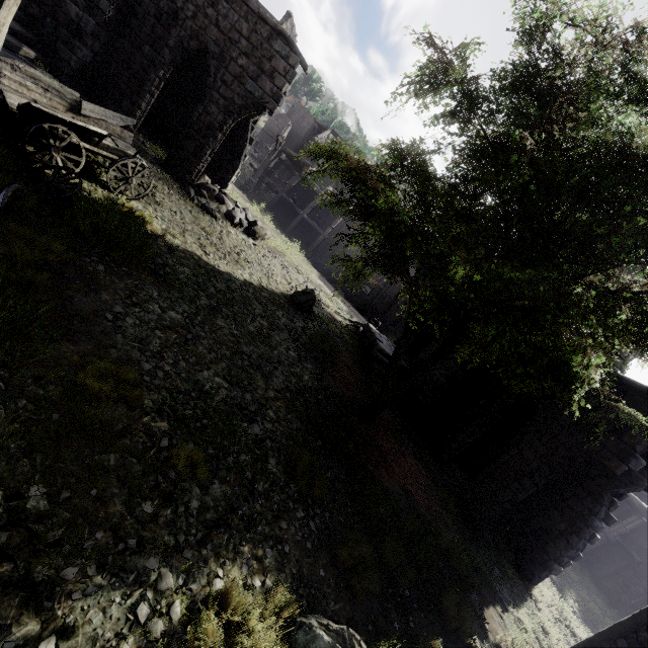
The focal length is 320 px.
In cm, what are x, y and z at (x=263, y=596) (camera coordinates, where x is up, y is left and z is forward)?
(-349, 77, 414)

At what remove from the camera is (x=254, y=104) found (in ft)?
41.3

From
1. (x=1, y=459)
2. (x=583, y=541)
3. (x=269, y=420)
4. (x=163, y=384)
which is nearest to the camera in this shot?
(x=1, y=459)

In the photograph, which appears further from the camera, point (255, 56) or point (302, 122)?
point (302, 122)

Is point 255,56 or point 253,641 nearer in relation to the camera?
point 253,641

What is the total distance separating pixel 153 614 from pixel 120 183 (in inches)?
412

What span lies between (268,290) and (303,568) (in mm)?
9416

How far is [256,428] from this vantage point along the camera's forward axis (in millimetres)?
6379

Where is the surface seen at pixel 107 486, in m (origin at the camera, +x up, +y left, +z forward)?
(-1.91, 2.53, 3.80)

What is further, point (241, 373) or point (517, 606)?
point (517, 606)

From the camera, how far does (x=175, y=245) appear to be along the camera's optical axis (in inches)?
371

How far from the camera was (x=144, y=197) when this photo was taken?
399 inches

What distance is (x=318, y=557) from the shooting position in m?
5.24

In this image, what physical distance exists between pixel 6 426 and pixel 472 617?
28.8 feet

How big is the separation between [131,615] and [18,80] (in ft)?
35.6

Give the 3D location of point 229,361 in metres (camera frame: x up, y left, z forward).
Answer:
(-0.86, 2.15, 7.38)

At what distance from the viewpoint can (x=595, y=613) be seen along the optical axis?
46.9 feet

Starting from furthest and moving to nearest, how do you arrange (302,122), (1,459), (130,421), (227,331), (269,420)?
(302,122) > (227,331) > (269,420) > (130,421) > (1,459)

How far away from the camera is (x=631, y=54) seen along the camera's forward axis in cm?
471

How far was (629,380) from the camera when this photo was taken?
381 inches

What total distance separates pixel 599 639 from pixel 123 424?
33.4 feet

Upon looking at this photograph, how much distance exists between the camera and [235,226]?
47.3 ft

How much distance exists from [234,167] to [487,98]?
41.7 ft
